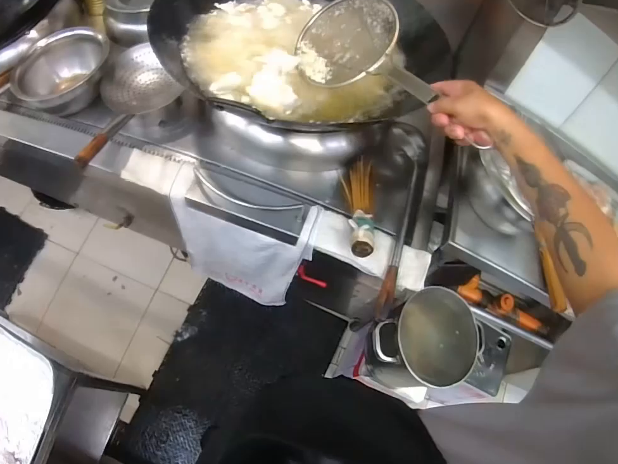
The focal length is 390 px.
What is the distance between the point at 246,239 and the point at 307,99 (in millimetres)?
346

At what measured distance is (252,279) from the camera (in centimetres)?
107.8

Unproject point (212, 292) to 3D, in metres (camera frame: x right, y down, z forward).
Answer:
(-0.388, 0.241, 1.523)

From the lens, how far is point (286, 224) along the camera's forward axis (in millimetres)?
816

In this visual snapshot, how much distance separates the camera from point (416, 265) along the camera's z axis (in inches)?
32.54

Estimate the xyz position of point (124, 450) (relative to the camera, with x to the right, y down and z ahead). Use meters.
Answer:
(-0.659, 0.804, 1.150)

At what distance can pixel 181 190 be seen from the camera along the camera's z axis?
2.653ft

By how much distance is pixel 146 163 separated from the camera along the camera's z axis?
824 millimetres

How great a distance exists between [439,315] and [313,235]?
0.496 meters

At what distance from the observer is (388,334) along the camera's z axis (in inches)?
38.62

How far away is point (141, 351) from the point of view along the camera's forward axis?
134.4 cm

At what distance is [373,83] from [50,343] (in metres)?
1.499

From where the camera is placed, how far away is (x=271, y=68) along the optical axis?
752 millimetres

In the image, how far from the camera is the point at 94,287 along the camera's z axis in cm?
143.1

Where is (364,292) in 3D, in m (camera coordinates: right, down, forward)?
(0.222, 0.235, 1.518)

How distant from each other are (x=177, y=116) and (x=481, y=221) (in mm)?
829
